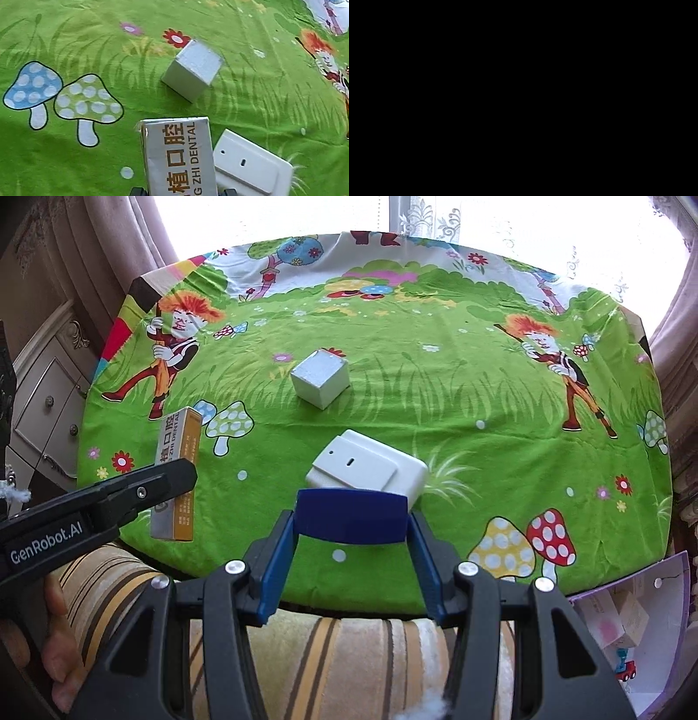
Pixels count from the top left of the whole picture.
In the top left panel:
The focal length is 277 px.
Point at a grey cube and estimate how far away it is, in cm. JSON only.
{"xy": [192, 70], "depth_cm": 24.3}
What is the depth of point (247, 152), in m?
0.24
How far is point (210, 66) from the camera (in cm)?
25.6
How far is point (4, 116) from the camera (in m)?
0.18
